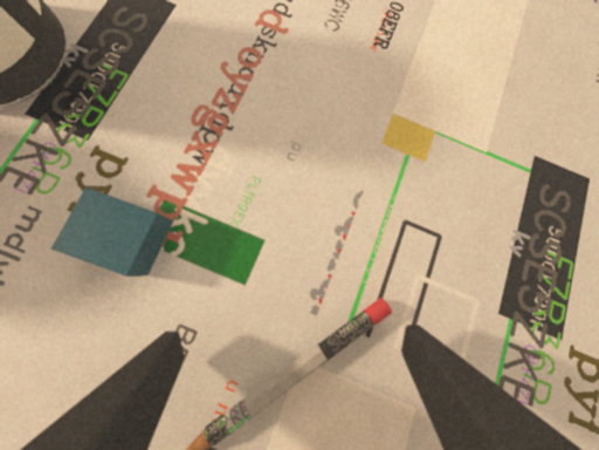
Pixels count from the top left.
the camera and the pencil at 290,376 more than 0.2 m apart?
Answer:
nope
